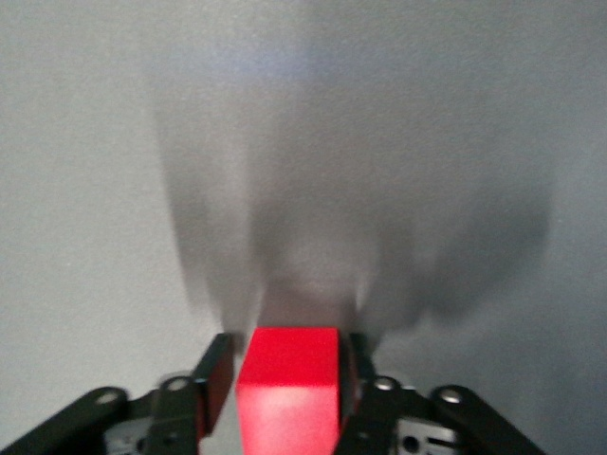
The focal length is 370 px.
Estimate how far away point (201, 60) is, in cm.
12.6
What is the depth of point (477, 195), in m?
0.134
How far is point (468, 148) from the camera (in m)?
0.129
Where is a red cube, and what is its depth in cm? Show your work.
Location: (289, 393)
Edges: (236, 391), (340, 391)
Size in pixels = 340 - 236 = 104 px
Real size: about 3.5 cm
Distance = focal length * real size / size in pixels = 370 * 3.5 / 104 = 12.5 cm
